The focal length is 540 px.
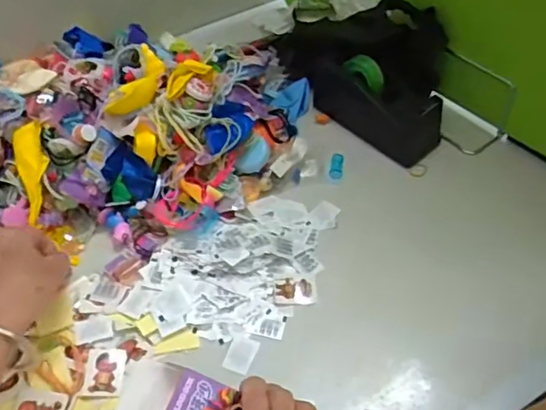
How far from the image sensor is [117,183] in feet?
1.81

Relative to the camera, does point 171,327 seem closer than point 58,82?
Yes

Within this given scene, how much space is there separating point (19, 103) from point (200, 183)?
0.21 metres

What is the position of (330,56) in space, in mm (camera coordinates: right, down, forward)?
(65, -170, 621)

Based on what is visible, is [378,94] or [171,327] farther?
[378,94]

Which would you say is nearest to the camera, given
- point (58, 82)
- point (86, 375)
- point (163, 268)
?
point (86, 375)

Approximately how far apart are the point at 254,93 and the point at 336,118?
0.356ft

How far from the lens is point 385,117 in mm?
596

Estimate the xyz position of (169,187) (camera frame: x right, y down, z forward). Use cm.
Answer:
(-10.3, -1.7, 54.3)

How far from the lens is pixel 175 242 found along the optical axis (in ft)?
1.74

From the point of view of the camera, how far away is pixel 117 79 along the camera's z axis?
602 millimetres

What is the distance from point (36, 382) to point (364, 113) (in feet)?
1.38

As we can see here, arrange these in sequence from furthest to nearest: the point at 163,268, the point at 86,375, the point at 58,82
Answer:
the point at 58,82
the point at 163,268
the point at 86,375

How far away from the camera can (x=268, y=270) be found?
517 millimetres

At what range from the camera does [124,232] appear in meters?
0.55

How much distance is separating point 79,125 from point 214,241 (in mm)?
176

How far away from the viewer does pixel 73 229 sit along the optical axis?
0.56 metres

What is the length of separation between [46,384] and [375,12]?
0.49m

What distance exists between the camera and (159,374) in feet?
1.31

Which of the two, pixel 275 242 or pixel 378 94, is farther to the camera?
pixel 378 94

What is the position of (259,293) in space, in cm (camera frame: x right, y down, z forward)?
(-1.3, 8.3, 50.8)

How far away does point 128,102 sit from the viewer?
0.55 meters

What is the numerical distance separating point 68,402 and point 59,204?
194 mm
